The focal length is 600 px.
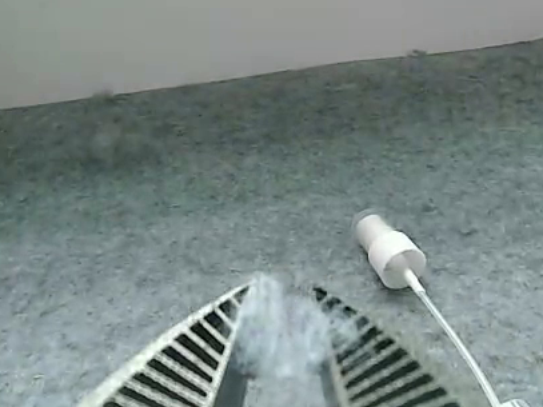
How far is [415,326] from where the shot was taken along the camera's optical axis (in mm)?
265

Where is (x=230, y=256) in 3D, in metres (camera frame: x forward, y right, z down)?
(0.309, -0.021, 0.027)

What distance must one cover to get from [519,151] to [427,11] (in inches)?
6.12

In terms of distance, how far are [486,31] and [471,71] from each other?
0.056 m

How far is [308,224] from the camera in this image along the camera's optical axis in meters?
0.324

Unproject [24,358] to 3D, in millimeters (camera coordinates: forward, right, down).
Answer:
(267, -107, 67)

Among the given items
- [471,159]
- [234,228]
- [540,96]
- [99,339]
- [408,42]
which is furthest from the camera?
[408,42]

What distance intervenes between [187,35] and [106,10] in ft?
0.191

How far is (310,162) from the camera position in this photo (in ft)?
1.223

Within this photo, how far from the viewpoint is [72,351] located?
26.8 cm

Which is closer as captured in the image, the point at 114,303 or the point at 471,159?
the point at 114,303

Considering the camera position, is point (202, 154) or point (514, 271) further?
point (202, 154)

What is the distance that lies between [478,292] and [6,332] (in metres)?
0.218

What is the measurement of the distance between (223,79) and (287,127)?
0.297 feet

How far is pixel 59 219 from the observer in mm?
344

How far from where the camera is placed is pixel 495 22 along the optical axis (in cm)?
47.9

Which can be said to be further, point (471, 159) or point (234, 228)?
point (471, 159)

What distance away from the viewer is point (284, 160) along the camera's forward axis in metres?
0.376

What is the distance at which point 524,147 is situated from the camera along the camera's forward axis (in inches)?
14.56

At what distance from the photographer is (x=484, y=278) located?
0.933 feet

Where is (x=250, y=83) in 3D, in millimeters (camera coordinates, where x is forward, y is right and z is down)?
(462, -16, -92)

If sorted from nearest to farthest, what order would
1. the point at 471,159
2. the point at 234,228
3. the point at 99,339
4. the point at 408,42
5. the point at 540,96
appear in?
1. the point at 99,339
2. the point at 234,228
3. the point at 471,159
4. the point at 540,96
5. the point at 408,42

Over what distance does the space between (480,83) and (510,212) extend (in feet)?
0.489
